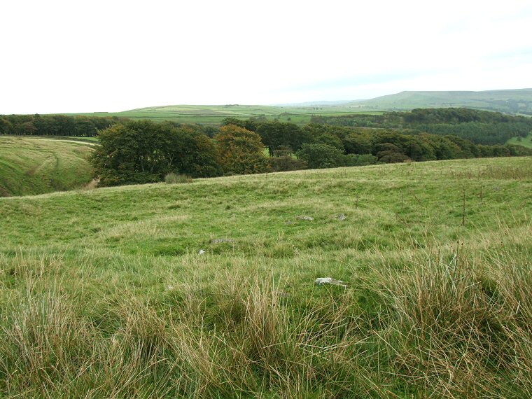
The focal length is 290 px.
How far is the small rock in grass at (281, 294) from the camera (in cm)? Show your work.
Edge pixels: (272, 291), (289, 296)
Physical span ≈ 20.6 cm
Span in the image = sqrt((289 - 272)^2 + (296 - 291)^2) = 18 px
Distance from the camera = focal length * physical span / span in the image = 290 * 20.6 / 18 = 331.9 cm
